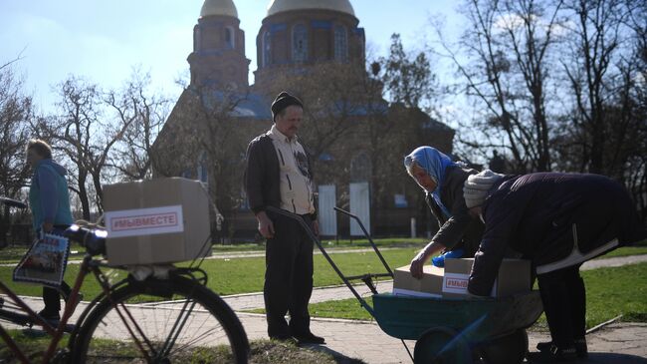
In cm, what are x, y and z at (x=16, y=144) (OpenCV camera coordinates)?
(-1223, -151, 2525)

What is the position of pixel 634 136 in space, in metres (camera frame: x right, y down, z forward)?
(16.47, -2.42, 33.56)

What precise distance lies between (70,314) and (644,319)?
5.37 m

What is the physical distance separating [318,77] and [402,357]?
120 feet

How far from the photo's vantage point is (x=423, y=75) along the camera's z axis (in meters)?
40.0

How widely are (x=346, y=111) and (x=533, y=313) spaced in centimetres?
3725

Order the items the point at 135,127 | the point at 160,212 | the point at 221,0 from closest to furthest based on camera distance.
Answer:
the point at 160,212, the point at 135,127, the point at 221,0

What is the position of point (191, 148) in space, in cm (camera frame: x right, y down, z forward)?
(-776, -199, 3728)

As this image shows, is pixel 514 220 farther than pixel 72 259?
No

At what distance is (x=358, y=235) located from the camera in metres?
37.0

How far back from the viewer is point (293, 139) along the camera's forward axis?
5.54 meters

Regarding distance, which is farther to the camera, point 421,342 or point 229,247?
point 229,247

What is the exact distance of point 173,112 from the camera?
3738cm

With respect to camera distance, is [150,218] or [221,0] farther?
[221,0]

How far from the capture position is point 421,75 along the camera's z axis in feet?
131

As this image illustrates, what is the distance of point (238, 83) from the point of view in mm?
59812

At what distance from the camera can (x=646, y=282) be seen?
1002cm

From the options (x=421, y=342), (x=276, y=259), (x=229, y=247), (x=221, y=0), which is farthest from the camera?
(x=221, y=0)

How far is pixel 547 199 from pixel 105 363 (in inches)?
116

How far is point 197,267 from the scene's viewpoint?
3521 mm

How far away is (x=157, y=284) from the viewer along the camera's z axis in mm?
3471

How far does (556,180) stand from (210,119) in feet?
115

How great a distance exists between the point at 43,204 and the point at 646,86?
31504 mm
